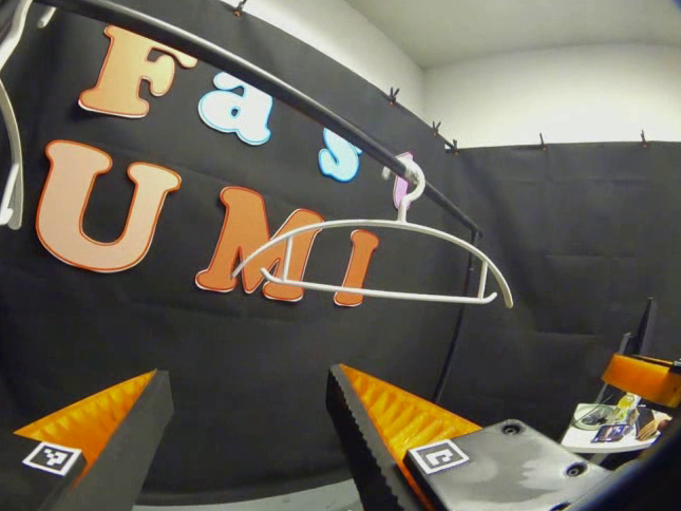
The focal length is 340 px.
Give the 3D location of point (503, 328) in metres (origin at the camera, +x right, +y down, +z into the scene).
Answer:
(0.702, 0.356, 1.283)

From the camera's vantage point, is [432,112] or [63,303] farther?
[432,112]

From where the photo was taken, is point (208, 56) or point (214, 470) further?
point (214, 470)

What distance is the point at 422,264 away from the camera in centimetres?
130.5

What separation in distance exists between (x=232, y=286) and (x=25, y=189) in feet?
1.91

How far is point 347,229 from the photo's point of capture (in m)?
1.05

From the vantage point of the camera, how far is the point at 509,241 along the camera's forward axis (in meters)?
1.32

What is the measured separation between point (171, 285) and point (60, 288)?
0.887ft

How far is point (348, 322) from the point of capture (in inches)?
42.58

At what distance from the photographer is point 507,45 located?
6.199 feet

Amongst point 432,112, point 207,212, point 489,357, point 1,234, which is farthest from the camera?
point 432,112

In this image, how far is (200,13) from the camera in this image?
691 millimetres

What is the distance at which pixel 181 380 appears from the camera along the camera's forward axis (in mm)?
742

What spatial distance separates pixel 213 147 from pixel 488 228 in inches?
45.73

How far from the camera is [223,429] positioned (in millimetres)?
824

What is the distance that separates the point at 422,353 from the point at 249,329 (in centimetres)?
82.9

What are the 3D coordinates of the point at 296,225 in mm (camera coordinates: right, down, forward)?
(-126, -97, 957)

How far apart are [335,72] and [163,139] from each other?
2.251ft

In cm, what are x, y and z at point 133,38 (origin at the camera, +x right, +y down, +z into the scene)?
(-50.4, -65.0, 58.4)

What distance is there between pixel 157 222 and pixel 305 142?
0.53m

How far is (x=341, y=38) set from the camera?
4.847ft

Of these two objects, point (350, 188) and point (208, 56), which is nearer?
point (208, 56)

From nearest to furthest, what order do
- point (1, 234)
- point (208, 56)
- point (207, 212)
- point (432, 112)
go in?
point (208, 56)
point (1, 234)
point (207, 212)
point (432, 112)
